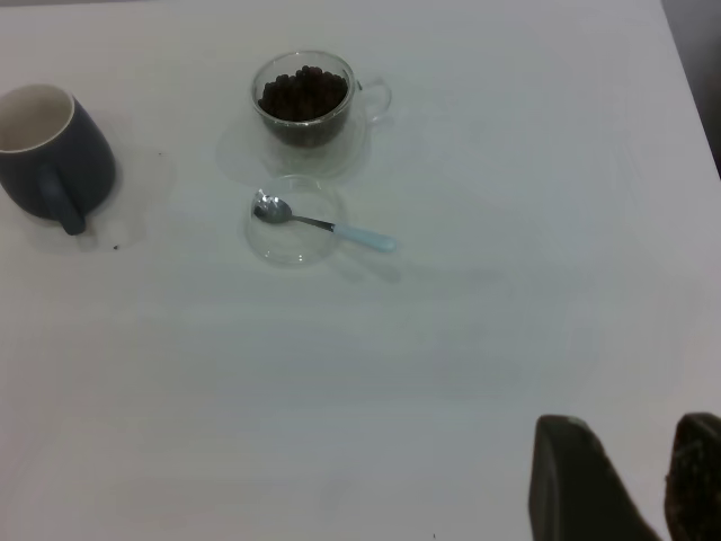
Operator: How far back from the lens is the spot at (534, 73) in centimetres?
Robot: 65 cm
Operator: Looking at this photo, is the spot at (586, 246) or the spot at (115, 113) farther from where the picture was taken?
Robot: the spot at (115, 113)
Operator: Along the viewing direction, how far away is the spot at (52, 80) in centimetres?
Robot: 69 cm
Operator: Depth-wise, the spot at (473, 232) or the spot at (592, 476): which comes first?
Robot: the spot at (592, 476)
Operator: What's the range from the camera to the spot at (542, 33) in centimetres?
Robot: 68 cm
